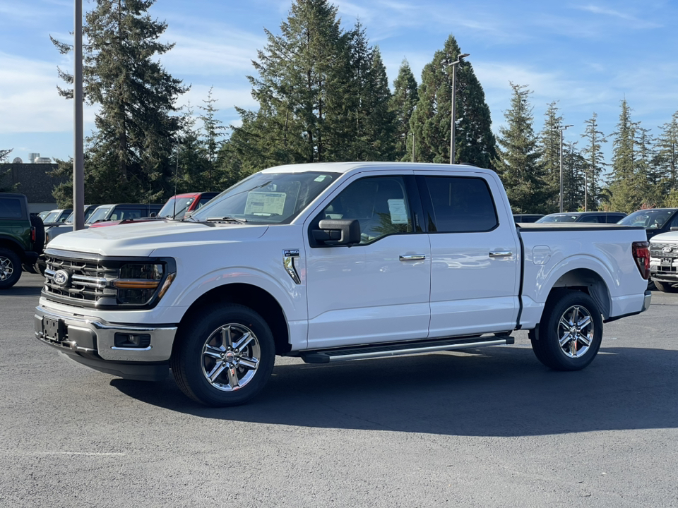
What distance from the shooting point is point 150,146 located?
178 feet

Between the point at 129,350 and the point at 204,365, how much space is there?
625 millimetres

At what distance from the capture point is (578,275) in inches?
334

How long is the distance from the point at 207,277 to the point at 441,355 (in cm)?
396

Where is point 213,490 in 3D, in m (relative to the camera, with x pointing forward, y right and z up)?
(4.43, -0.71, -1.34)

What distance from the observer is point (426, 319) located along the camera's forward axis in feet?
23.3

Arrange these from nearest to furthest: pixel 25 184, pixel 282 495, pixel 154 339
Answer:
pixel 282 495
pixel 154 339
pixel 25 184

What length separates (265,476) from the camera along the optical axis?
4.68 m

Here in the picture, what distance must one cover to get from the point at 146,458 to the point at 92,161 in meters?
53.0

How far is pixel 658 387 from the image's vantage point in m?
7.45

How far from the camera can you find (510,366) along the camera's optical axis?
8.59 metres

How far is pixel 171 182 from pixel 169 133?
13.7ft

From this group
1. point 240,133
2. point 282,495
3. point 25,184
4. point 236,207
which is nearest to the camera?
point 282,495

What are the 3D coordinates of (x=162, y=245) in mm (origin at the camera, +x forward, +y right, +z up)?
(5980, -1353, 68)

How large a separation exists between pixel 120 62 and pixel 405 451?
53.1 metres

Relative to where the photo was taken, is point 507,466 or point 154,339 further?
point 154,339

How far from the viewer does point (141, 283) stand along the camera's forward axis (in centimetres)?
591

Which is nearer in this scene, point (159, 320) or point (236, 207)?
point (159, 320)

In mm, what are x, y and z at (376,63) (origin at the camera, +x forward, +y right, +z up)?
(60469, 2868, 14776)

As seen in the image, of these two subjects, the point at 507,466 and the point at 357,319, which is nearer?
the point at 507,466

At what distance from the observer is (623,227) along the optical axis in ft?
28.6

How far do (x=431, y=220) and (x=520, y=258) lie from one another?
1.10 m

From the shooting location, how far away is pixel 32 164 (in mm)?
78438
